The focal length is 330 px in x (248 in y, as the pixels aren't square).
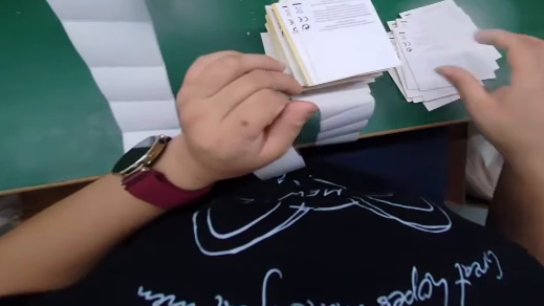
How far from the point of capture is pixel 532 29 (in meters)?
0.32

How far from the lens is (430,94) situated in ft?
0.99

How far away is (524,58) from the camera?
0.21 meters

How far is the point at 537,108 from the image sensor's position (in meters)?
0.22

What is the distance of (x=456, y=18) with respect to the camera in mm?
301

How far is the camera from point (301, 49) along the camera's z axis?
22.8 cm

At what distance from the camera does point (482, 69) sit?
28.7cm

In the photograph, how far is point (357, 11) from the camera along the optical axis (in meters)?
0.23
